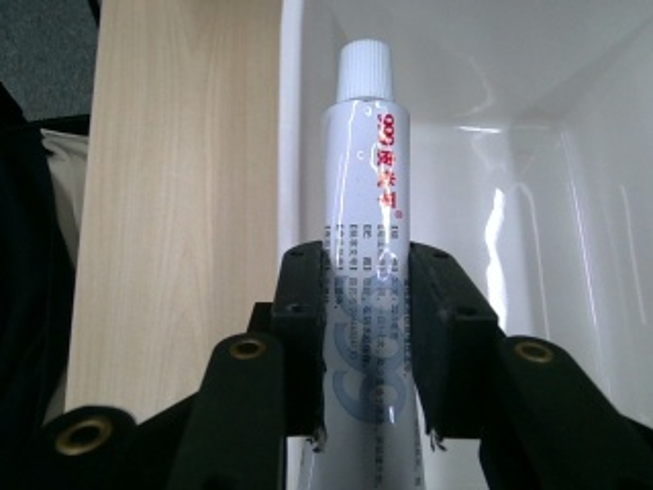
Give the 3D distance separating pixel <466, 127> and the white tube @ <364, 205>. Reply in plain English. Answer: From pixel <466, 127> to the white tube @ <364, 205> it is 234 millimeters.
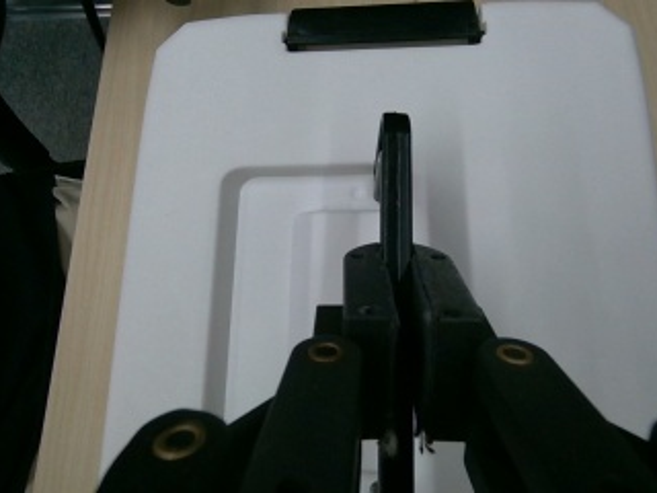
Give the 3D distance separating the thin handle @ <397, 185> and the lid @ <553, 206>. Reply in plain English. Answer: From the thin handle @ <397, 185> to the lid @ <553, 206> it is 63 millimeters.
